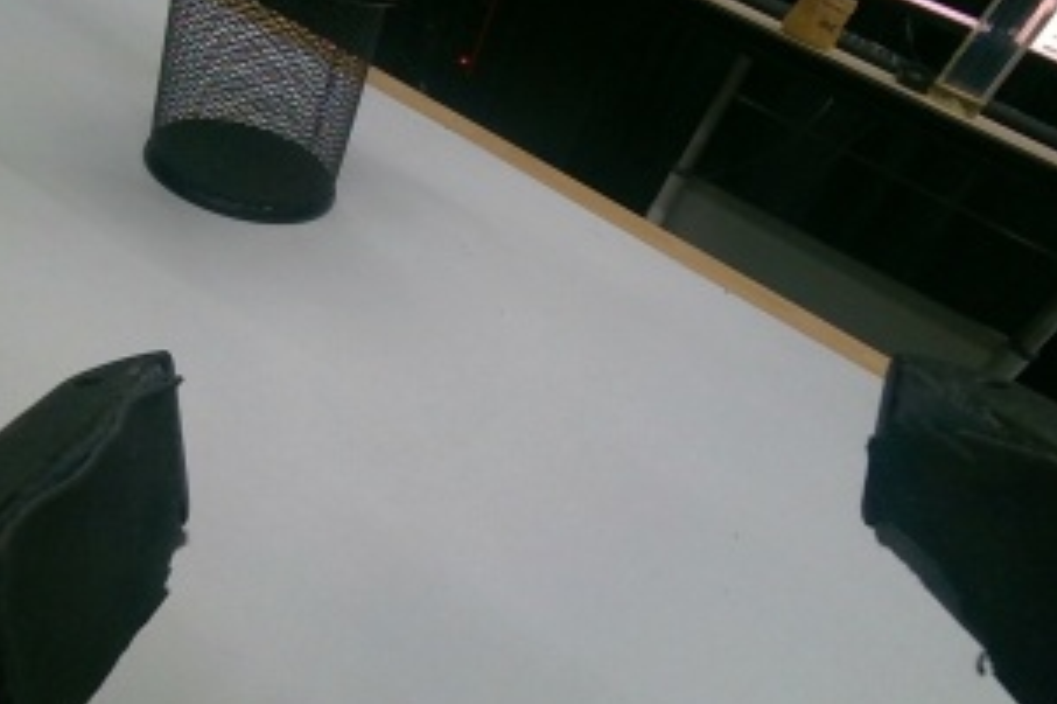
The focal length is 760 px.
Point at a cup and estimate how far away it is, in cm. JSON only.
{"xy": [250, 71], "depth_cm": 27.9}
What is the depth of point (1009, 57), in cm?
109.1
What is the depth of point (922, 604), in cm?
26.1
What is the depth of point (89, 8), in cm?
44.0
